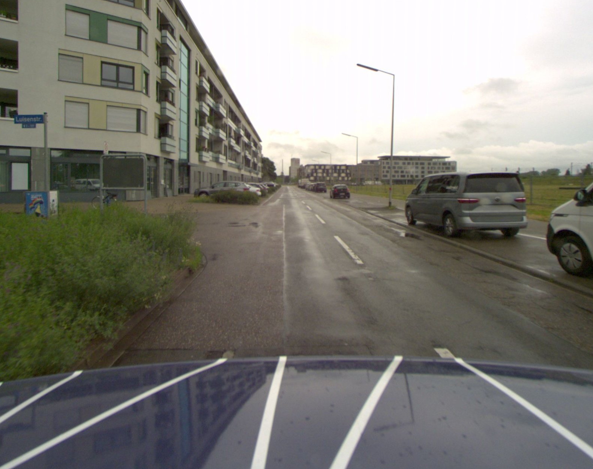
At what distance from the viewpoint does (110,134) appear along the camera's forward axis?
68.6 feet

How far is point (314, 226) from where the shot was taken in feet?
40.9

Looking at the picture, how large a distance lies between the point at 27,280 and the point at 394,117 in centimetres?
2071

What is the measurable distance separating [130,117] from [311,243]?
1866cm

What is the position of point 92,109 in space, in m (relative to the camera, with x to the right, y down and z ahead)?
(-12.87, -7.82, 20.11)

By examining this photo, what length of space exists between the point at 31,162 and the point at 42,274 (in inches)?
812

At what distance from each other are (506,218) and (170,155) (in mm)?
25346

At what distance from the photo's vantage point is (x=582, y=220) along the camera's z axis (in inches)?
226

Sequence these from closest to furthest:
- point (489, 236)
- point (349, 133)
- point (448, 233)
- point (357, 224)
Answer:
point (448, 233) → point (489, 236) → point (357, 224) → point (349, 133)

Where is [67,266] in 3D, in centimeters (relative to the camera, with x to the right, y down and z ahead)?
(-235, 31, 348)

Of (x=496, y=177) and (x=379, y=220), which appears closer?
(x=496, y=177)

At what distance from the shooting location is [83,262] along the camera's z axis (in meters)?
3.83

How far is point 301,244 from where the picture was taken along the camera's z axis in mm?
8962

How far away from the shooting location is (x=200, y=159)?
122 ft

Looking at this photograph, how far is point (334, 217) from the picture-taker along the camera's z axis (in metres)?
15.9

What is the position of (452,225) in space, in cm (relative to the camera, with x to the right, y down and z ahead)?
(442, -31, 996)

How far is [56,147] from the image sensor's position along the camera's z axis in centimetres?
1940

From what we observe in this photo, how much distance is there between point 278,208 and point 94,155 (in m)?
12.3

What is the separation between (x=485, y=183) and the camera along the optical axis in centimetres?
923

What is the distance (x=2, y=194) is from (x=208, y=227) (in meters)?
14.9

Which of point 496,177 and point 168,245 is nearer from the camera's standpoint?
point 168,245

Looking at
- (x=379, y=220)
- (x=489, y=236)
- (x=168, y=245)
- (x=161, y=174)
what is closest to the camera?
(x=168, y=245)

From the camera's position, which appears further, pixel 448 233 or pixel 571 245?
pixel 448 233
